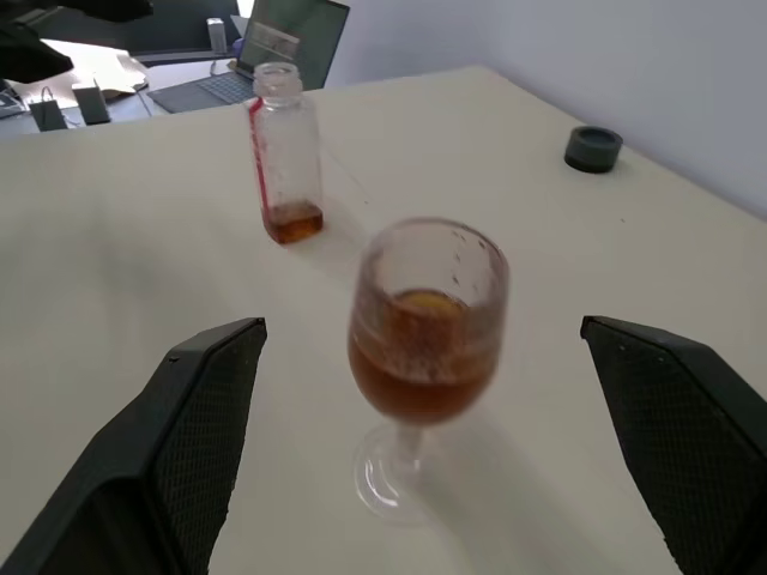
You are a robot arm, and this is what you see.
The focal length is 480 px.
Input: Tell me how wide the cap at (x=592, y=150) is. Give it in mm.
Output: about 60 millimeters
Input: Width of the drink at (x=289, y=222) please. Give it in mm.
Output: about 55 millimeters
Input: Which sits in front relative to the camera, the cap at (x=592, y=150) or the bottle?
Output: the bottle
Input: Work out how long the bottle is. Give it in mm.
Output: about 161 millimeters
